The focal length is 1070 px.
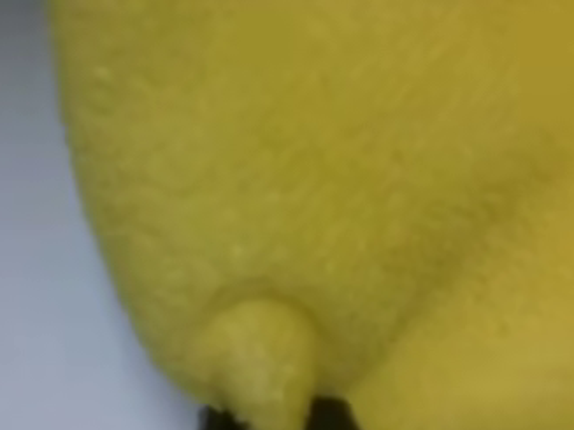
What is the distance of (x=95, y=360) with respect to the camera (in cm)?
16.7

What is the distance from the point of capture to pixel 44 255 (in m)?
0.164

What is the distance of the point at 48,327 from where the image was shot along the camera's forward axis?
0.166m

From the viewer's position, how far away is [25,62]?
0.156 meters

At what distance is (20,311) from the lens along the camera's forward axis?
166 mm

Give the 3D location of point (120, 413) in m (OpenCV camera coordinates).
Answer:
(-0.026, 0.031, 0.168)

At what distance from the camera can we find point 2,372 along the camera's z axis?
0.553ft

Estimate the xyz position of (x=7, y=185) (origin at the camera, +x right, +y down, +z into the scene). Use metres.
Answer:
(-0.043, -0.005, 0.162)

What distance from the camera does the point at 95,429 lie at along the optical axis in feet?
0.554

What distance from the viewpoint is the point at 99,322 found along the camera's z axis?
165mm

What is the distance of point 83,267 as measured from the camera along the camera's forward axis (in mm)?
164

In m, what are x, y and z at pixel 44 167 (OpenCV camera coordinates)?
(-0.037, -0.007, 0.161)
